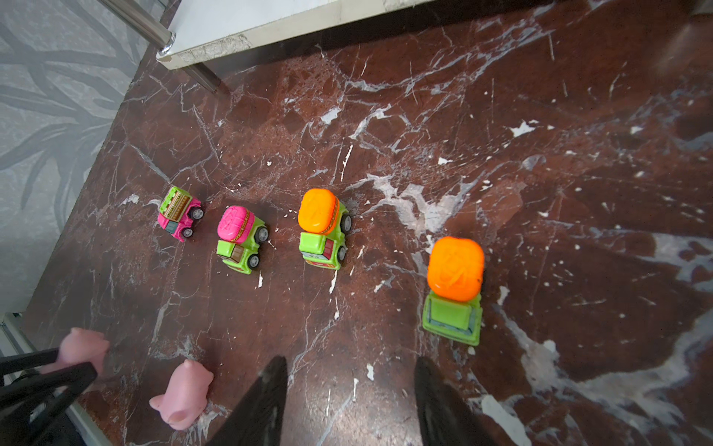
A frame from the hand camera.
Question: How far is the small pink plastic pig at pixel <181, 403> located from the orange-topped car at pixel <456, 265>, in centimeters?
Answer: Straight line: 22.3 centimeters.

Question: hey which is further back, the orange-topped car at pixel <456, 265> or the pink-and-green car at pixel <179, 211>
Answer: It would be the pink-and-green car.

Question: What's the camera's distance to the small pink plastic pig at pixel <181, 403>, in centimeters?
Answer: Roughly 19.4 centimeters.

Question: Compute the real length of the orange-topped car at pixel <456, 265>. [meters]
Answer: Somewhere around 0.050 meters.

